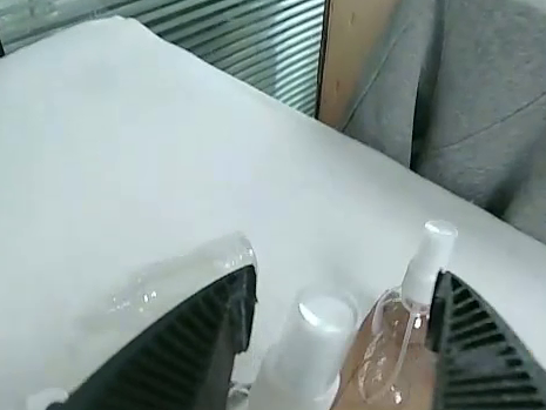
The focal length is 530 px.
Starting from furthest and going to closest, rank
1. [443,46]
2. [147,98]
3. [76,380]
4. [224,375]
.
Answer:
[147,98]
[443,46]
[76,380]
[224,375]

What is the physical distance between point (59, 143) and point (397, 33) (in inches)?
13.80

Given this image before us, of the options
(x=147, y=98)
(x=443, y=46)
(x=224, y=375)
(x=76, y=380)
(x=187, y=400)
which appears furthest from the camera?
(x=147, y=98)

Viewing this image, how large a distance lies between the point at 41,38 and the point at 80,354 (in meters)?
0.50

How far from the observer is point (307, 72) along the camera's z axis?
4.223ft

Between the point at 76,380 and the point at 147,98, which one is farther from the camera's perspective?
the point at 147,98

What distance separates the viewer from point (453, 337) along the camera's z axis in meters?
0.10

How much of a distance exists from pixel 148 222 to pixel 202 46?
0.59 metres

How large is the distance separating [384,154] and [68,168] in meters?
0.32

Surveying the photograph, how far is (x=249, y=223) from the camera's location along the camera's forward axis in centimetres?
47.7

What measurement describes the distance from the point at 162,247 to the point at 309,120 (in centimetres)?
23.3

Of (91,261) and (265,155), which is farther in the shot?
(265,155)

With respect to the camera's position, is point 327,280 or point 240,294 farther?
point 327,280

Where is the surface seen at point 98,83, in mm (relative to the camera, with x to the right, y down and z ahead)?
(-200, -139, 620)

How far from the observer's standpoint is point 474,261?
17.97 inches

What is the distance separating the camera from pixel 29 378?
37.4cm

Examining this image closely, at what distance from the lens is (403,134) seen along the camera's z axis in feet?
1.83

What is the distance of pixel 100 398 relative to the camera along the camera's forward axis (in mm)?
86

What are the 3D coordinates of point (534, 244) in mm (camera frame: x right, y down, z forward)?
(239, 37, 474)

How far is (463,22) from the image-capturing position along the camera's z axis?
0.46 m

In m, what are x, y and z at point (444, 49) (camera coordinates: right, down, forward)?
(0.160, -0.144, 0.486)

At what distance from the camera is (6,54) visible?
2.281 ft

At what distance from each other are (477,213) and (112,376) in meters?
0.47
